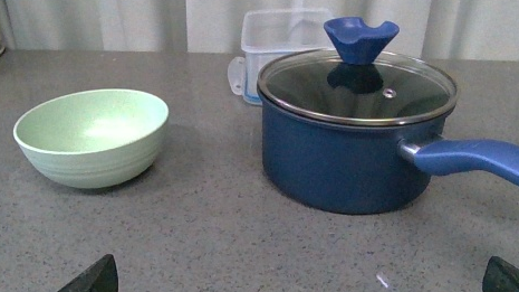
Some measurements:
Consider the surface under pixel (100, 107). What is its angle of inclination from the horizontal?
70 degrees
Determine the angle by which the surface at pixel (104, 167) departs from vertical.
16 degrees
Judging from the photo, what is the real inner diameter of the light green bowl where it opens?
12.0 cm
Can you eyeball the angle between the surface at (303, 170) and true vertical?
4 degrees
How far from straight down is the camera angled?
62 degrees
